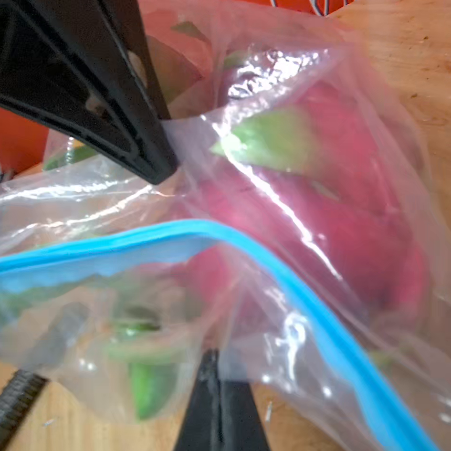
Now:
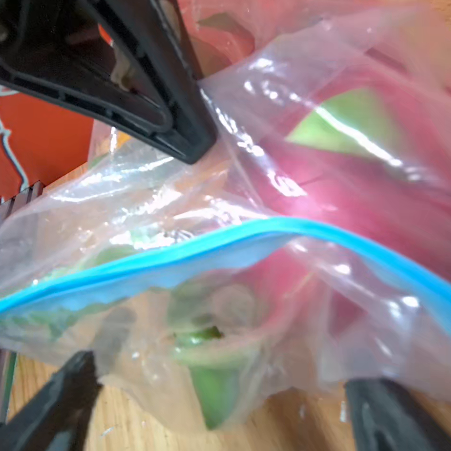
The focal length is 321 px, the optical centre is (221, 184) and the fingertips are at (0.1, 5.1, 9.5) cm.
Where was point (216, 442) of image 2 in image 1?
[150, 435]
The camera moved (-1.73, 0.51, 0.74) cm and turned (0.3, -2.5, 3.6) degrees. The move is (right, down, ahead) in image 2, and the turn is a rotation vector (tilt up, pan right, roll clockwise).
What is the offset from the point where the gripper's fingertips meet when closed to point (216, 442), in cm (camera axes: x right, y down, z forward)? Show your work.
Same point in image 1: (150, 435)
Lens distortion: small
With the camera's turn undone = (150, 435) rotated by (-0.3, 2.5, -3.6) degrees = (180, 439)
Parallax in x = 180 - 216 = -36 px
Pixels from centre = 180 - 221 = -41 px
Depth = (focal length * move right - pixels from centre * move ahead) / parallax = (321 * (-1.73) - (-41) * 0.74) / (-36) = (-555.33 - (-30.34)) / (-36) = -524.99 / (-36) = 14.6 cm
Right of the camera ≈ -0.2 cm
Down from the camera ≈ 11.0 cm
From the fingertips = (right, down, depth) - fingertips = (-0.2, 11.0, 14.6) - (0.1, 5.1, 9.5) = (-0.3, 5.9, 5.1) cm
Is that point where the fingertips would close? no
